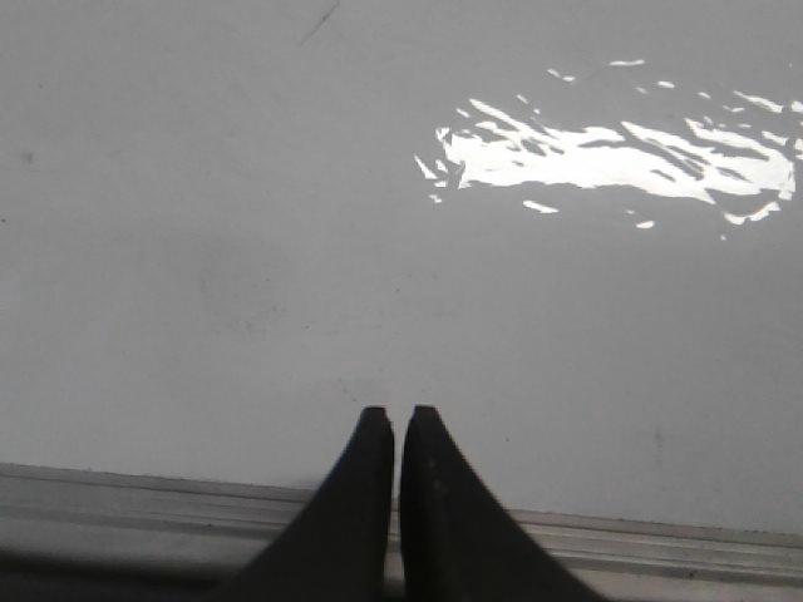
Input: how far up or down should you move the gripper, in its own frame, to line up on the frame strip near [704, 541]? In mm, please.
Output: Down by 42 mm.
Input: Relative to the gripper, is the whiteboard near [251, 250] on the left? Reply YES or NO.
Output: YES.
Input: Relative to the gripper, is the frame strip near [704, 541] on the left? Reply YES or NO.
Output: NO.
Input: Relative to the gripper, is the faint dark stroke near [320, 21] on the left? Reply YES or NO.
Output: YES.
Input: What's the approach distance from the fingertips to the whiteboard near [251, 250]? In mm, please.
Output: Approximately 59 mm.
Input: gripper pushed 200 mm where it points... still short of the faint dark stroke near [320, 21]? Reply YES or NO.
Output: NO.
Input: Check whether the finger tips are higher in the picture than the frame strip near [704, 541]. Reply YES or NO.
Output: YES.
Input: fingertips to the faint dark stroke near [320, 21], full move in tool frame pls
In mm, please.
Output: Left by 22 mm, up by 77 mm, forward by 95 mm.
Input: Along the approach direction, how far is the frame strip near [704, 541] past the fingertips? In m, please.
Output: Approximately 0.021 m.
